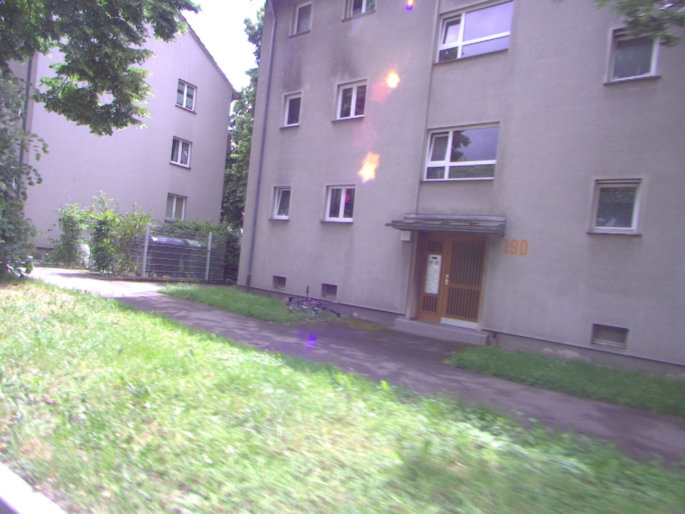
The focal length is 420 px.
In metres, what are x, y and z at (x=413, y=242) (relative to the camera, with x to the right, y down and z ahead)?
(1.73, -0.33, 10.43)

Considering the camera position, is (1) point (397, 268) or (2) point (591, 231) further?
(1) point (397, 268)

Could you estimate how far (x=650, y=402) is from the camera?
5.65m

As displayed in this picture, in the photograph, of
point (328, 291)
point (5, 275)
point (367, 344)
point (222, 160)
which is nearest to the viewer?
point (367, 344)

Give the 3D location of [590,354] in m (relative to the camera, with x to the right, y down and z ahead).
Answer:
(4.73, 1.81, 8.29)

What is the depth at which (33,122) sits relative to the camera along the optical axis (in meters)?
15.6

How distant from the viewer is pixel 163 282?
1358 centimetres

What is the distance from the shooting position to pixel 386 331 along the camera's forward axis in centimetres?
965

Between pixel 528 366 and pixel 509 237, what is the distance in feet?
9.83

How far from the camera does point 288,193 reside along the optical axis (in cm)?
1365

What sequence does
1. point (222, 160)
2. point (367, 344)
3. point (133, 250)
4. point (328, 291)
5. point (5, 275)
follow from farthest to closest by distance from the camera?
point (222, 160) → point (133, 250) → point (328, 291) → point (5, 275) → point (367, 344)

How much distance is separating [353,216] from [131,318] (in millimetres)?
6458

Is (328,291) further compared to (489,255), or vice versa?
(328,291)

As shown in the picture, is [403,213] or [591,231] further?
[403,213]

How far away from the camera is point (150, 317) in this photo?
693 cm

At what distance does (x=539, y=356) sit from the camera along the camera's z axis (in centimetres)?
795

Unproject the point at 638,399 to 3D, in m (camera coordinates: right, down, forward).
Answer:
(3.84, 1.79, 5.65)

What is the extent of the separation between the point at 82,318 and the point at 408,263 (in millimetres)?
7043

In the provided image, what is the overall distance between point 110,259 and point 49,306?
7.08m

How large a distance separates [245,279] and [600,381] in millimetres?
10086

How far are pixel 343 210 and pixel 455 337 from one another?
4.51m

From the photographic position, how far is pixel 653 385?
670cm

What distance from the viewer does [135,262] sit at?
13045mm
